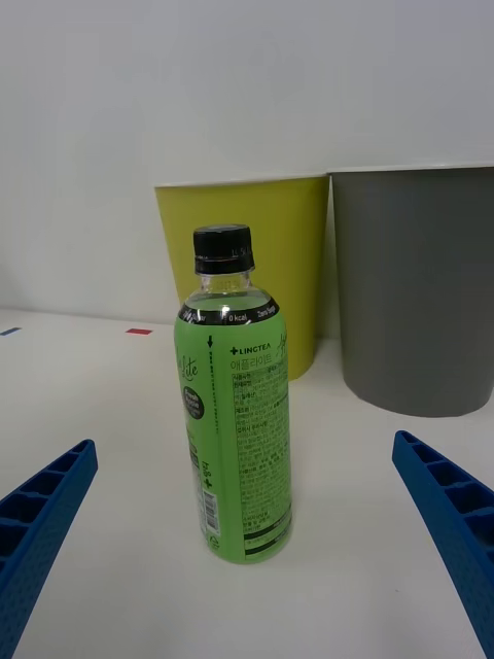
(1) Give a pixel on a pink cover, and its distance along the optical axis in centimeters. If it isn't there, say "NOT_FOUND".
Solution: NOT_FOUND
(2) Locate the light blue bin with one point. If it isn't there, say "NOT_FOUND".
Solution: NOT_FOUND
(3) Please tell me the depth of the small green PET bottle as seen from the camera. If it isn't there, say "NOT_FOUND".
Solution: Relative to the camera, the small green PET bottle sits at a depth of 21.0 cm.
